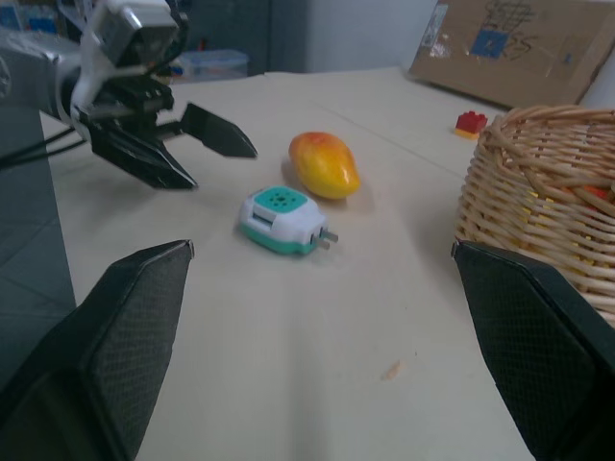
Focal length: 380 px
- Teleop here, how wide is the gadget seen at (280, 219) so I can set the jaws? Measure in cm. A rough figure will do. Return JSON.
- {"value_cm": 7}
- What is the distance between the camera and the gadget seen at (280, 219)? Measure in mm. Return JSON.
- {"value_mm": 270}
